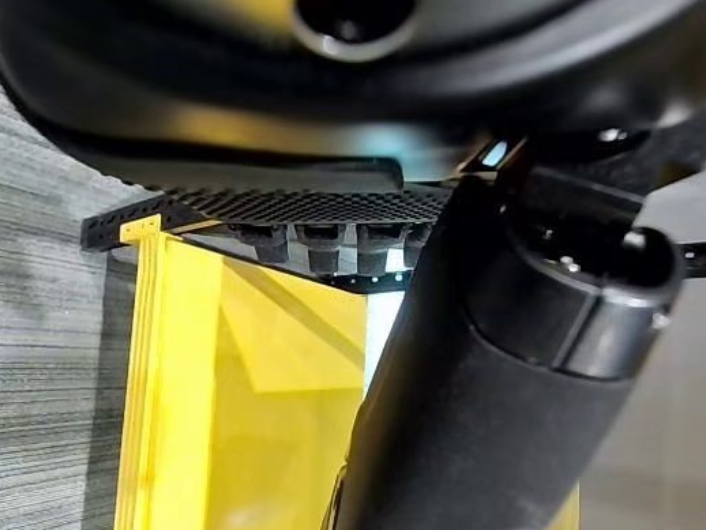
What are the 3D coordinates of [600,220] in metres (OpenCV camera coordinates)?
(0.037, -0.007, 0.063)

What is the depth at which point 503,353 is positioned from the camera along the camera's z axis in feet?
0.219

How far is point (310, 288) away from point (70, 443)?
16.94 inches

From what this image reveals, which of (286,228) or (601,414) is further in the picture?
(286,228)

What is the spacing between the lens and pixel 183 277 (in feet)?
1.692

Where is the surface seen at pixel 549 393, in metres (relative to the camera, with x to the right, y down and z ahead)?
(0.032, 0.021, 0.067)

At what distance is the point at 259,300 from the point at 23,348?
324 millimetres

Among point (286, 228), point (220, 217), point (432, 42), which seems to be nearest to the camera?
point (432, 42)

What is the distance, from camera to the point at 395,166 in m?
0.063

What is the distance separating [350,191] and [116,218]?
23.87 inches

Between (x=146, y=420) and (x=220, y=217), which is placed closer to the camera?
(x=220, y=217)

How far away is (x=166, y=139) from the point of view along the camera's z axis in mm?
57

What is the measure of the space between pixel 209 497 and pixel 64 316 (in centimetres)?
33.5

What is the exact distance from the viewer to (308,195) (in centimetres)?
9.3

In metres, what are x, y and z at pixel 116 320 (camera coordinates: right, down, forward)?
(-0.377, 0.090, 0.653)

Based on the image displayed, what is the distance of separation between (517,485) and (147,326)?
51.4cm

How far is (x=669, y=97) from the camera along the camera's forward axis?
5.2 cm

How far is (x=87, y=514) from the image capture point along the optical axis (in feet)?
2.007

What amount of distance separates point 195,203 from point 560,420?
3.44 inches

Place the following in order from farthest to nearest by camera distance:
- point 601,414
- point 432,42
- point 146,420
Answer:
point 146,420, point 601,414, point 432,42

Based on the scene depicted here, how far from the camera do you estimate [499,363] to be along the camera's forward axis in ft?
0.222

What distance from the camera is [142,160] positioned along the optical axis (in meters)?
0.060
